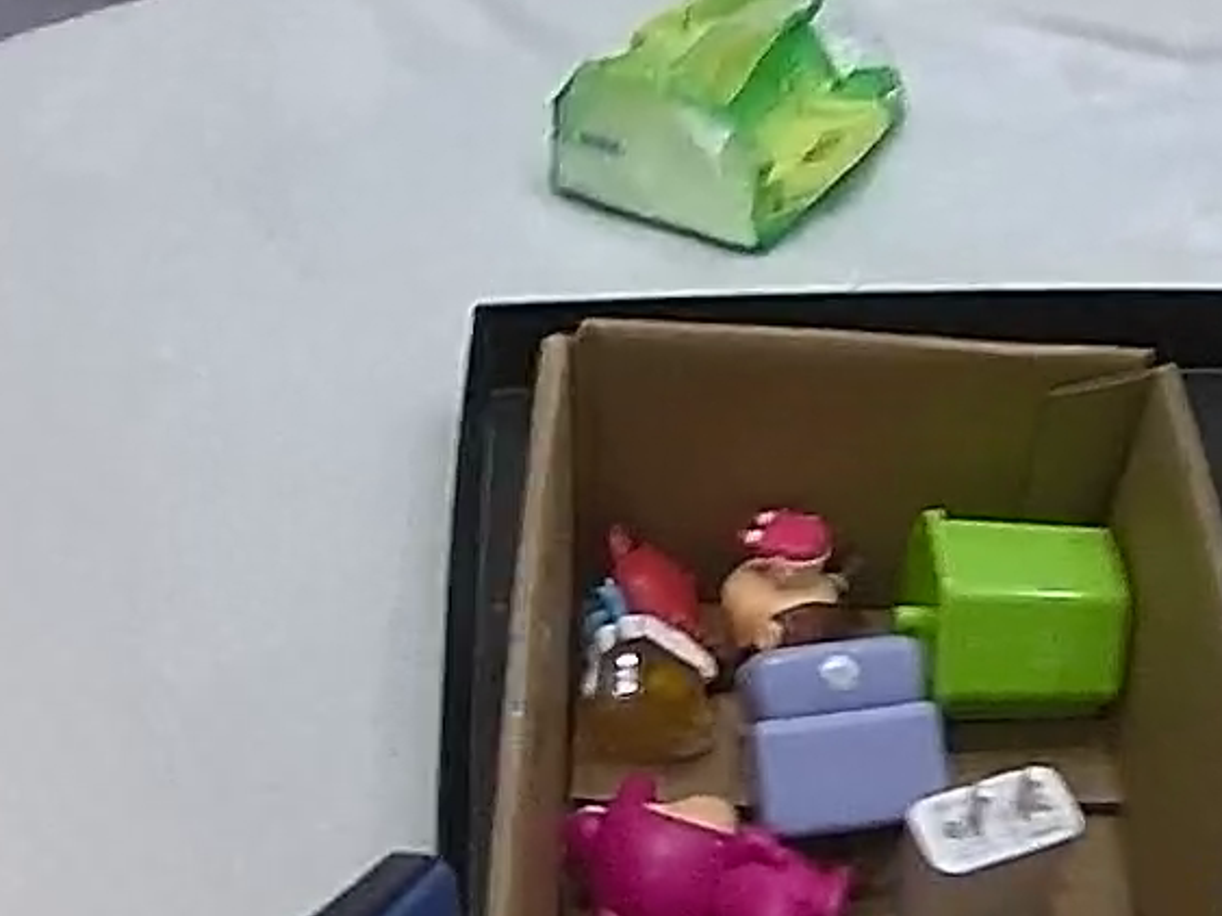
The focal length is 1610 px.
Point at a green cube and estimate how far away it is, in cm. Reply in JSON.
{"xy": [1021, 611], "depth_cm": 39.1}
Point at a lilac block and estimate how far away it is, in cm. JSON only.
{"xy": [847, 739], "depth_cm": 36.5}
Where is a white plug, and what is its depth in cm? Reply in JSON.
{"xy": [988, 843], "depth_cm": 35.0}
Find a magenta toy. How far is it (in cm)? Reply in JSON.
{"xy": [706, 875], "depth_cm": 35.3}
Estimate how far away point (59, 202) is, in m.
0.573
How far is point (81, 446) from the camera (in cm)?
48.2
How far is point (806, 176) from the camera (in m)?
0.601
